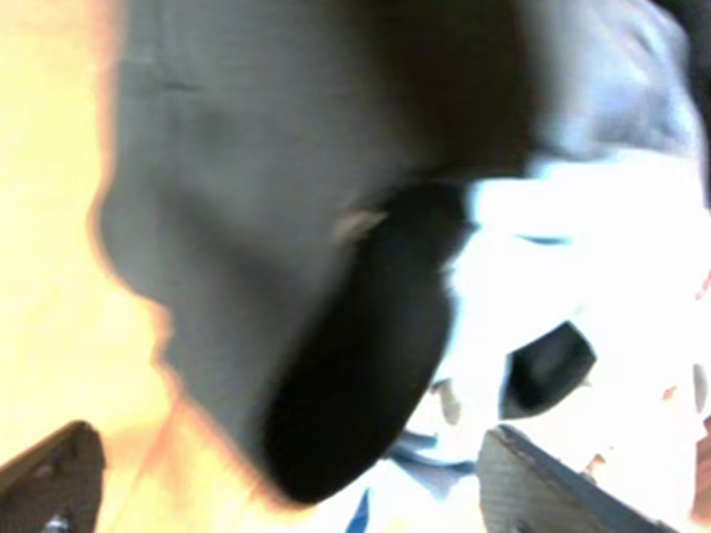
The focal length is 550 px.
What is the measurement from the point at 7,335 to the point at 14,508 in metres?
0.425

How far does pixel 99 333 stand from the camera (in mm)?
478

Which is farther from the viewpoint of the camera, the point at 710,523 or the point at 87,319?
the point at 87,319

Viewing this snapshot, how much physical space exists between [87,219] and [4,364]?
168mm

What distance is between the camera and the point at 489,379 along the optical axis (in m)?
0.177

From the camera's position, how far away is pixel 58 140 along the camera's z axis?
313 millimetres

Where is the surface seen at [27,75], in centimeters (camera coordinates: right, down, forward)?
(-17.7, -10.3, 27.5)

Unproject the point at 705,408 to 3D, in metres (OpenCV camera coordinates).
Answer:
(0.132, 0.054, 0.228)

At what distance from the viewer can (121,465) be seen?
2.389 ft

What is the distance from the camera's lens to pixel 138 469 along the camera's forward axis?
2.534 ft

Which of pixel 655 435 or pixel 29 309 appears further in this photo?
pixel 29 309

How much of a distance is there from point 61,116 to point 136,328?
0.824 ft

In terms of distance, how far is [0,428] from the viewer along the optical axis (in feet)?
1.648

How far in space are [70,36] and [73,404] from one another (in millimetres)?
404

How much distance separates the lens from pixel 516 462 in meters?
0.083

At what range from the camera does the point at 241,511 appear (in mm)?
544

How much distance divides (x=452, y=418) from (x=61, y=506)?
13.4 centimetres

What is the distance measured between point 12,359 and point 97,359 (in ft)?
0.269

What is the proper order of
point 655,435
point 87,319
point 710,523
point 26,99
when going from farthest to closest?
point 87,319, point 26,99, point 710,523, point 655,435

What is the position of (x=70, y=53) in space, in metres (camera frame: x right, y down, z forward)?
(-0.155, -0.116, 0.280)

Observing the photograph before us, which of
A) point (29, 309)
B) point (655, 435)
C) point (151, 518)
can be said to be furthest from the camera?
point (151, 518)

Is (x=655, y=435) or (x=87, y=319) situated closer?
(x=655, y=435)

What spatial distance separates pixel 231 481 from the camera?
562 mm
